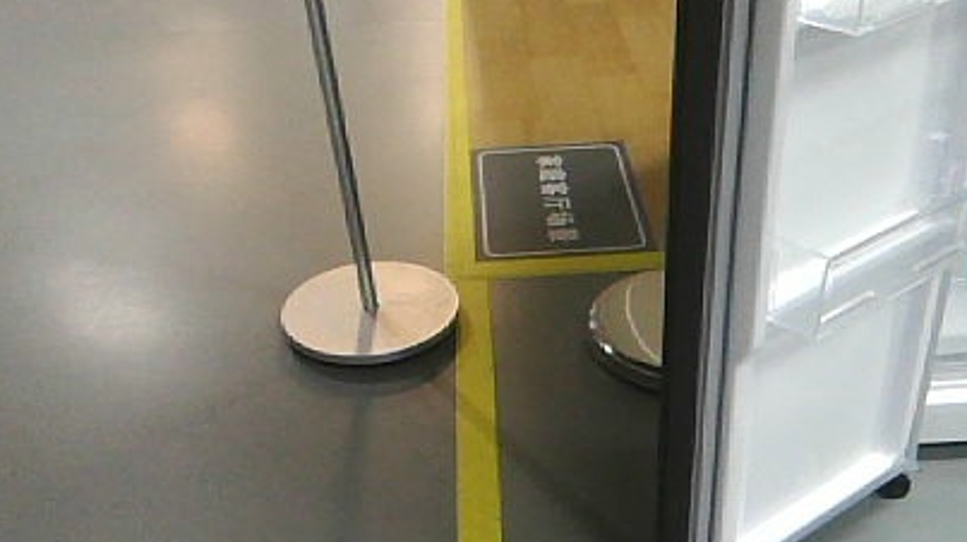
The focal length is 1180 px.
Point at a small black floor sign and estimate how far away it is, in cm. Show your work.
Pixel: (550, 200)
Opposite edges: (478, 204), (636, 195)
Size in pixels = sqrt((636 - 478)^2 + (204 - 195)^2) = 158 px
Real size ≈ 28.8 cm
Depth = focal length * real size / size in pixels = 1180 * 28.8 / 158 = 215.1 cm
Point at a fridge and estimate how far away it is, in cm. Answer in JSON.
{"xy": [898, 140], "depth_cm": 108.4}
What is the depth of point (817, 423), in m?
1.235
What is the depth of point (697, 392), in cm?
107.9
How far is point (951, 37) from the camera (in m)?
1.055
